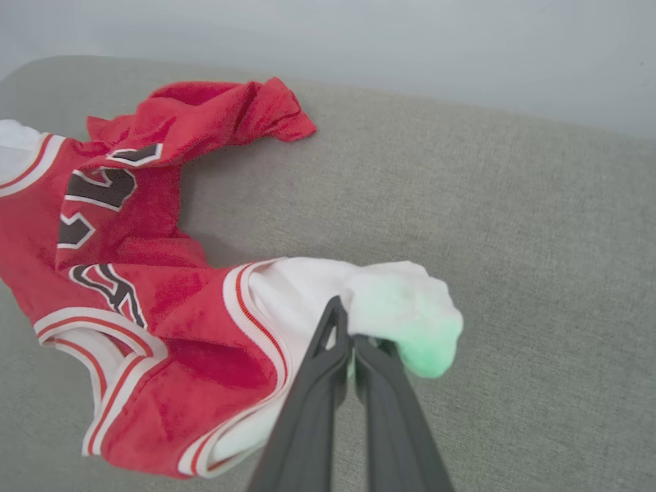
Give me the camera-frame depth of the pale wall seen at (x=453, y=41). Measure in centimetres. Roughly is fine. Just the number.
39
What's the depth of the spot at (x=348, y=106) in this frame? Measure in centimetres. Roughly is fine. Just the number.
33
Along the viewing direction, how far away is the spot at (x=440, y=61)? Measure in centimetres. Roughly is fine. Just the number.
41
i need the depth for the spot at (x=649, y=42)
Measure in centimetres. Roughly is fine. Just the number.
32
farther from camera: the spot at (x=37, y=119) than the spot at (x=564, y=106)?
yes
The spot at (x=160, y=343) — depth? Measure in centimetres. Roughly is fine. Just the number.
21
